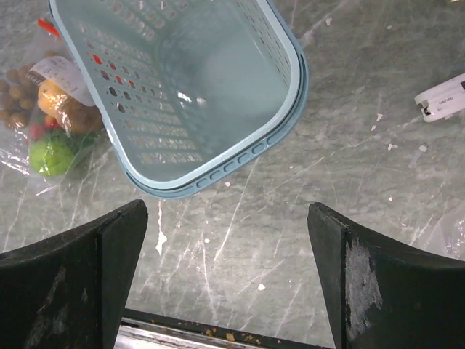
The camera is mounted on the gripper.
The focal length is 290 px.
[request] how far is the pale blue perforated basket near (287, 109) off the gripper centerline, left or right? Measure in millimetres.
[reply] Roughly 43 mm right.
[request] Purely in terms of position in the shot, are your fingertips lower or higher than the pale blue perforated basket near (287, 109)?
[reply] In the shot, the fingertips appear lower than the pale blue perforated basket near (287, 109).
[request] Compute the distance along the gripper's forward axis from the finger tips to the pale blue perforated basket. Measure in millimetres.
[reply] 104 mm from the fingertips.
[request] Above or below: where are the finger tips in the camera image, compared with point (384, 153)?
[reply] The finger tips appear below point (384, 153) in the camera image.
